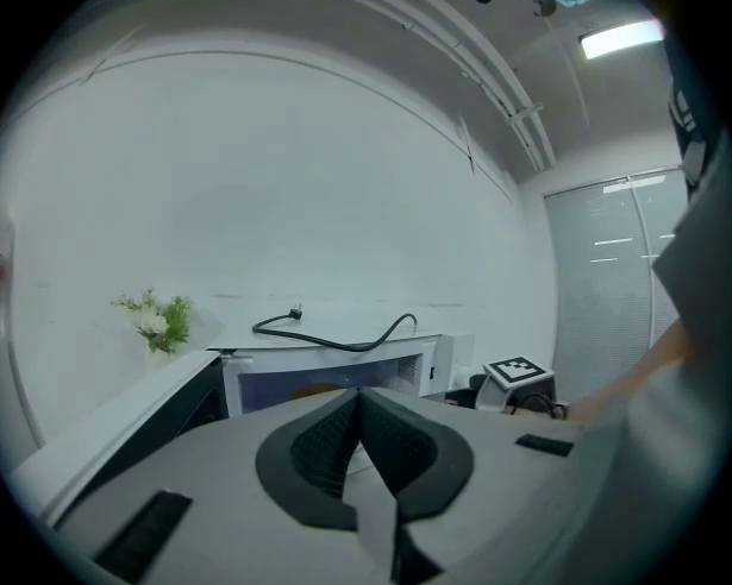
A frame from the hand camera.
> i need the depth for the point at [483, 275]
approximately 108.0 cm
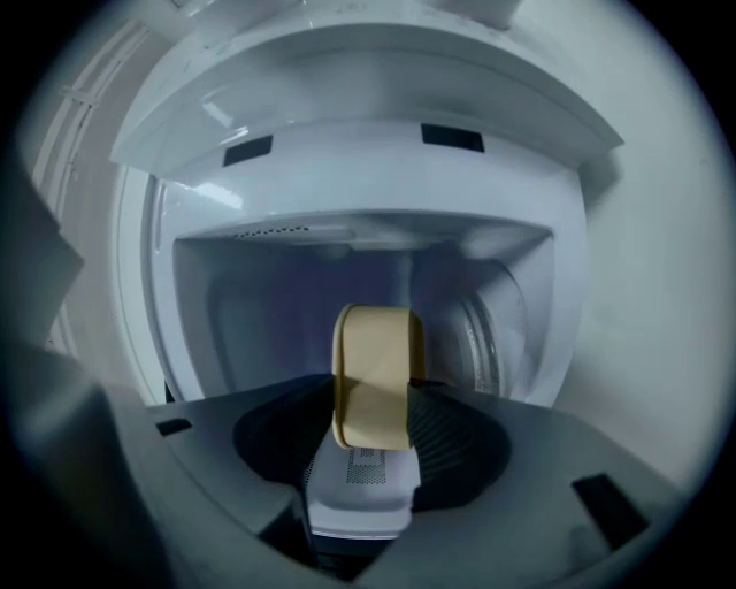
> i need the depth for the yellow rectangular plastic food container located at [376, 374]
approximately 9.3 cm
